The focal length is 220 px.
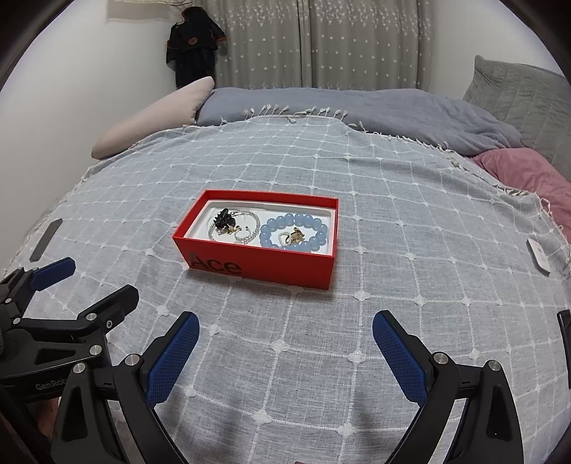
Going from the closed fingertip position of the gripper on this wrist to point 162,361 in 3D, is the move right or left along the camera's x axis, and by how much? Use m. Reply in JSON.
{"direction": "left", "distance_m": 0.048}

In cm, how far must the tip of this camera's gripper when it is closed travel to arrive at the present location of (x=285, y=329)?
8.7

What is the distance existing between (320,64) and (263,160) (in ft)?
6.608

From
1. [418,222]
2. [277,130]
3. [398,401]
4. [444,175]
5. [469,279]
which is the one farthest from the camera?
[277,130]

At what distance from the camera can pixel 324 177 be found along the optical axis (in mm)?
402

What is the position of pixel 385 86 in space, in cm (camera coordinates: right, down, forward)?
(101.8, -168.3, 160.9)

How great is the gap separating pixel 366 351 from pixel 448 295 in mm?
133

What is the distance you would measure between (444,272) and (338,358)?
0.608ft

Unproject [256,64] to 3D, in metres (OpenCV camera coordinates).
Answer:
(-0.311, -1.922, 1.643)

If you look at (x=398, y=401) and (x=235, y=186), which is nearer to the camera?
(x=398, y=401)

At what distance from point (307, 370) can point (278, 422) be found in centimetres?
5.6

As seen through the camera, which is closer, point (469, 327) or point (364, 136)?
point (469, 327)

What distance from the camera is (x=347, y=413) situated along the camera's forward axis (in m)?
0.144

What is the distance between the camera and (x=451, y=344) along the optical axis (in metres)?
0.171

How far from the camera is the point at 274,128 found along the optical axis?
0.647 metres

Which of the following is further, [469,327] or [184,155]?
[184,155]

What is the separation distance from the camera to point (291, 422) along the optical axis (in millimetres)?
142

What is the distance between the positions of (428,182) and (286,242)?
37.1 centimetres

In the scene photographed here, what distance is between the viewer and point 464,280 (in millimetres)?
225

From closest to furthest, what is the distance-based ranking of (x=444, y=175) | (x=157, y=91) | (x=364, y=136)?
(x=444, y=175)
(x=364, y=136)
(x=157, y=91)

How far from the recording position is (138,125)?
673 mm

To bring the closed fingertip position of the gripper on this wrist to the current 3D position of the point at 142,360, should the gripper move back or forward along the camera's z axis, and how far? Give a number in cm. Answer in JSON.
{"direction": "back", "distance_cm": 6.6}

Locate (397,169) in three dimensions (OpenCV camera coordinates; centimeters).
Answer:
(24.2, -17.9, 41.4)

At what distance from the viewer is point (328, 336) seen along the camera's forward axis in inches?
7.77

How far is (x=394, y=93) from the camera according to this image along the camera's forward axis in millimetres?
902

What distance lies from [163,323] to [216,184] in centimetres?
28.5

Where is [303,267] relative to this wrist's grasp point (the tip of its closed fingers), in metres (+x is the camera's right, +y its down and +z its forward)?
(0.016, -0.021, 0.085)
